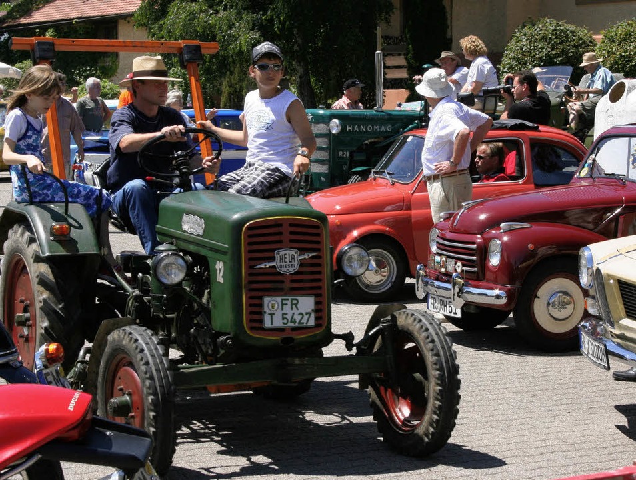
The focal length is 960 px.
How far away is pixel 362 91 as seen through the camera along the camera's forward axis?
25.8m

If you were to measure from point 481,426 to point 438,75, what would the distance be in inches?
154

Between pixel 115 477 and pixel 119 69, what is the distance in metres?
34.9

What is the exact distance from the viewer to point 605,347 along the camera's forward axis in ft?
19.1

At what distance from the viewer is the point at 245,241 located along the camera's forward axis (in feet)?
15.9

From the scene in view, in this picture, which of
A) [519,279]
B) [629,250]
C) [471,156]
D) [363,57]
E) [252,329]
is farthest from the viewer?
[363,57]

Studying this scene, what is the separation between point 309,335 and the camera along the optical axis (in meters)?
5.00

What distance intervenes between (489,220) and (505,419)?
2.23m

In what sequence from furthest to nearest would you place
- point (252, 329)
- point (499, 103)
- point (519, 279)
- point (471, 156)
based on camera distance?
point (499, 103), point (471, 156), point (519, 279), point (252, 329)

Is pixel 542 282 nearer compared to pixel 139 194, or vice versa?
pixel 139 194

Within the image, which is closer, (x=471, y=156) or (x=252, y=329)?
(x=252, y=329)

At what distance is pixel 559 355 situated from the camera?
7.64 m

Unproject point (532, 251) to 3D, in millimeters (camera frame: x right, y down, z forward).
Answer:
(1666, 91, 7457)

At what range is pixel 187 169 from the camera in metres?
5.67

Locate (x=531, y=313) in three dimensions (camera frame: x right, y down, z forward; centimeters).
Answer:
(168, 57, 755)

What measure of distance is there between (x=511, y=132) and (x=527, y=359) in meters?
2.96

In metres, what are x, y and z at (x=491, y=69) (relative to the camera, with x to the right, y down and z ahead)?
(2.23, -2.20, 12.34)

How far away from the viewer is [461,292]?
25.3ft

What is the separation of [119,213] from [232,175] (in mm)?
733

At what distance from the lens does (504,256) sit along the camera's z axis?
7484 mm

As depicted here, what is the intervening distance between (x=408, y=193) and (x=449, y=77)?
11.2 ft

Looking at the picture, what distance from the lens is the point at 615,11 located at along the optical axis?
23.5 metres

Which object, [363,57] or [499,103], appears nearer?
[499,103]
